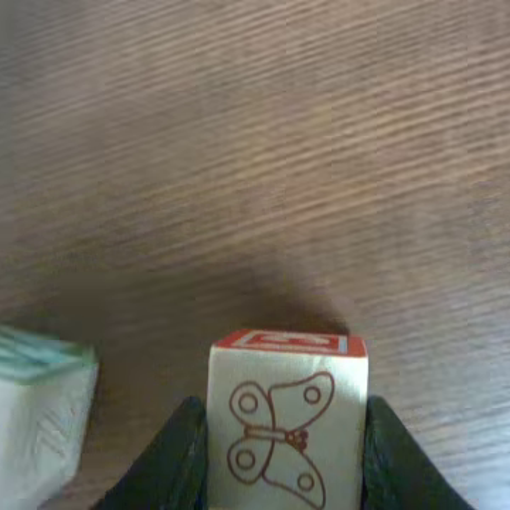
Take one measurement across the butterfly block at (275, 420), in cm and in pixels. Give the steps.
Real size ~ 2.8 cm
Endpoints: (208, 420), (363, 420)
Apparent size = 363 - 208 = 155 px
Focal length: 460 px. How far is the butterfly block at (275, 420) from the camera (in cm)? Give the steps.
Depth = focal length * real size / apparent size = 460 * 2.8 / 155 = 8.3 cm
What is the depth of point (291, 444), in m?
0.083
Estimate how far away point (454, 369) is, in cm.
11.9
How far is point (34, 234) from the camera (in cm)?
13.0
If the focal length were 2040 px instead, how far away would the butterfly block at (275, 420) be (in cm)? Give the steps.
Depth = focal length * real size / apparent size = 2040 * 2.8 / 155 = 36.9 cm
